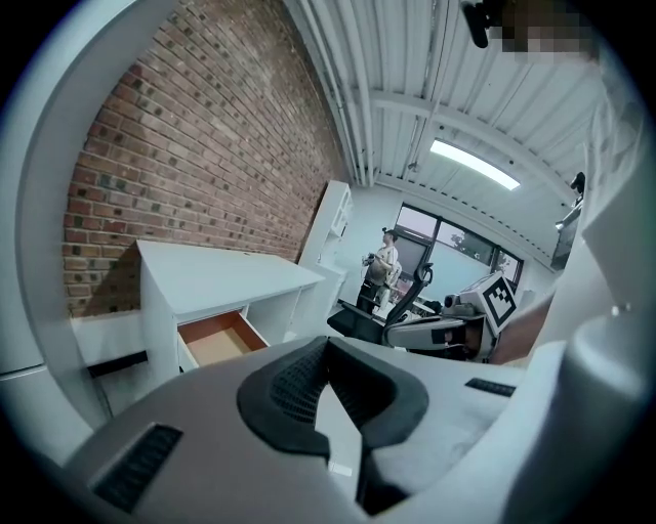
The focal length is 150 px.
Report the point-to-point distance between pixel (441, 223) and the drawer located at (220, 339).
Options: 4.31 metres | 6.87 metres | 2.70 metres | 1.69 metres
4.31 metres

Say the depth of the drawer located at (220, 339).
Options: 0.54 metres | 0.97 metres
0.54 metres

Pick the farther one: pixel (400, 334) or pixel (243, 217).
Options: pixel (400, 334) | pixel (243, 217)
pixel (243, 217)

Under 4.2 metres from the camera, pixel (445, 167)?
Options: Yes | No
Yes

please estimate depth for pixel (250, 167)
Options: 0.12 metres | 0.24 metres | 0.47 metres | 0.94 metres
0.94 metres

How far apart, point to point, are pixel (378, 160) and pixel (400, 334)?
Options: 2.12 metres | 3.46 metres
3.46 metres

